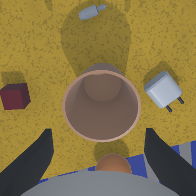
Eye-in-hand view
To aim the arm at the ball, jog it 22 mm to the right and 103 mm down.
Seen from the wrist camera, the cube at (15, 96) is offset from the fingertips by 110 mm to the left.
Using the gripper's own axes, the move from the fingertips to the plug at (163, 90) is 84 mm to the right, 5 mm up and 119 mm forward.
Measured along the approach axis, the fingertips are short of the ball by 108 mm.
